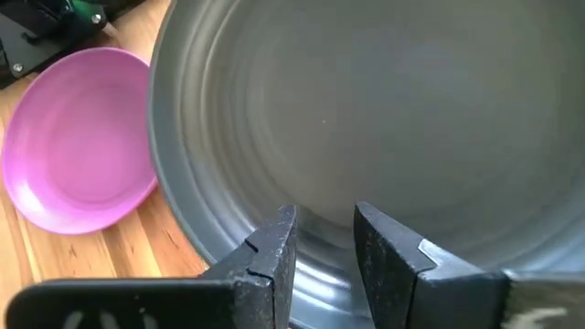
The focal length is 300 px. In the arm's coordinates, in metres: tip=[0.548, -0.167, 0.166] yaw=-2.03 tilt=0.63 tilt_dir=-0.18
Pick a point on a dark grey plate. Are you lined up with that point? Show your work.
Dark grey plate: pixel (393, 129)
Spot straight below the gripper: (330, 218)
Offset right in the picture ≈ 0.027 m
Offset up in the picture ≈ 0.037 m
Picture right, in the arm's axes = (cos(yaw), sin(yaw)) = (cos(-2.03), sin(-2.03)) = (-0.443, -0.896)
Picture up, in the arm's axes = (-sin(yaw), cos(yaw)) = (0.896, -0.443)
Move = offset right · picture right + offset up · picture up = 0.027 · (-0.443, -0.896) + 0.037 · (0.896, -0.443) = (0.021, -0.041) m
Goal = tip + move = (0.548, -0.167) + (0.021, -0.041) = (0.569, -0.208) m
Length of the move = √(0.021² + (-0.041)²) = 0.046 m
Lined up (within 0.02 m)? 0.046 ≥ 0.02, so no
